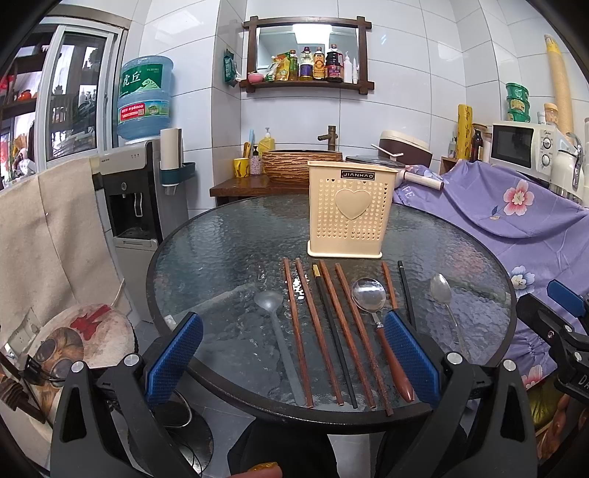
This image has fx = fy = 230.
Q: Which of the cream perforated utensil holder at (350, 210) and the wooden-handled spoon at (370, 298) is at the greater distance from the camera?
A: Looking at the cream perforated utensil holder at (350, 210) and the wooden-handled spoon at (370, 298), the one further back is the cream perforated utensil holder.
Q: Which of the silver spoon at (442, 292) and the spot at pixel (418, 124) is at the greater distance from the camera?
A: Looking at the silver spoon at (442, 292) and the spot at pixel (418, 124), the one further back is the spot at pixel (418, 124).
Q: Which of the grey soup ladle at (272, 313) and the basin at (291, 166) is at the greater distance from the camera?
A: Looking at the grey soup ladle at (272, 313) and the basin at (291, 166), the one further back is the basin.
